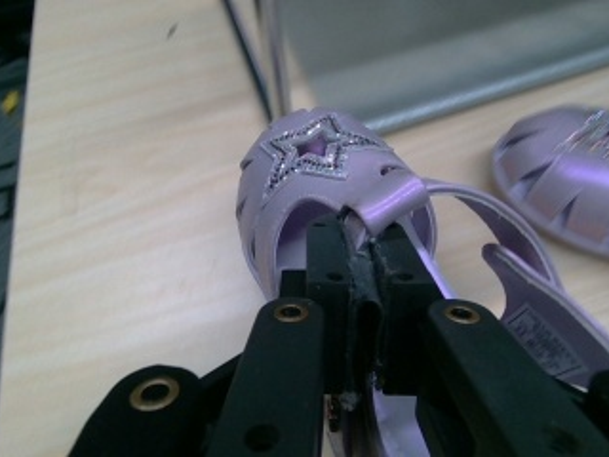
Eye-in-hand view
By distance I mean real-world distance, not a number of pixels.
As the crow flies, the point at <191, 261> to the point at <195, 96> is 12.6 cm.
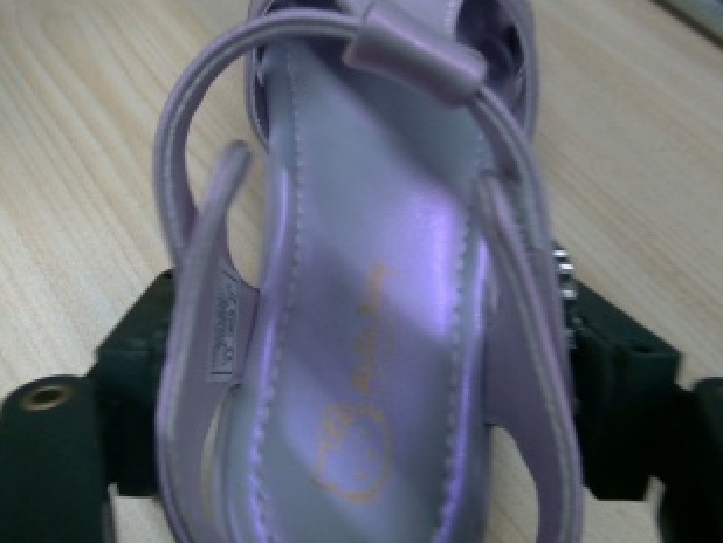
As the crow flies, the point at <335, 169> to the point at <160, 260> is 5.0 cm.
